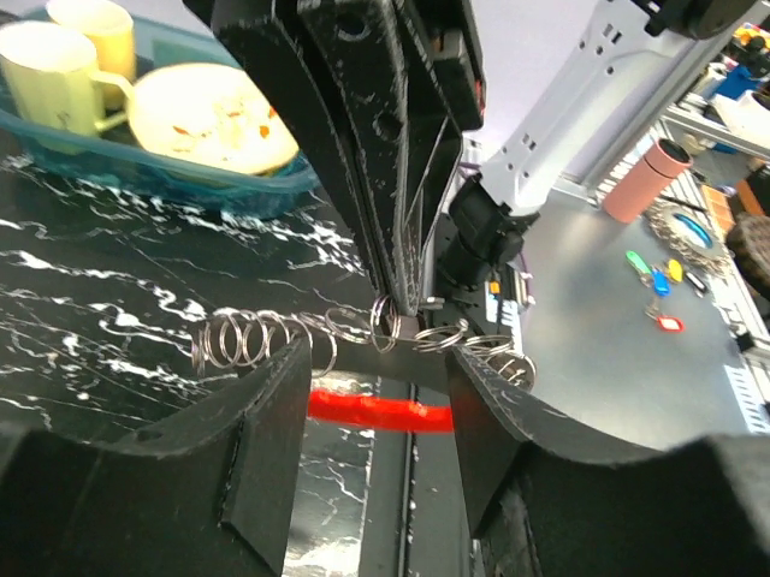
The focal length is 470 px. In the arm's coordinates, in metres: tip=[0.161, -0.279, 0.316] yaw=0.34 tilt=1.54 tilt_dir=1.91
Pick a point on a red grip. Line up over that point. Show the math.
Red grip: at (351, 409)
Spot straight below the gripper: (280, 541)
Offset right in the picture ~ 0.009 m
Offset up in the picture ~ 0.020 m
Picture right, in the arm's axes = (cos(yaw), sin(yaw)) = (cos(0.34), sin(0.34)) = (0.943, 0.333)
Picture up, in the arm's axes = (-sin(yaw), cos(yaw)) = (-0.333, 0.943)
Move = offset right * picture right + offset up * picture up = 0.009 * (0.943, 0.333) + 0.020 * (-0.333, 0.943) = (0.002, 0.022) m
Target = tip + move = (0.161, -0.279) + (0.002, 0.022) = (0.163, -0.257) m
Distance to move = sqrt(0.002**2 + 0.022**2) = 0.022 m
Lined up before the move (within 0.02 m)? 0.022 >= 0.02, so no
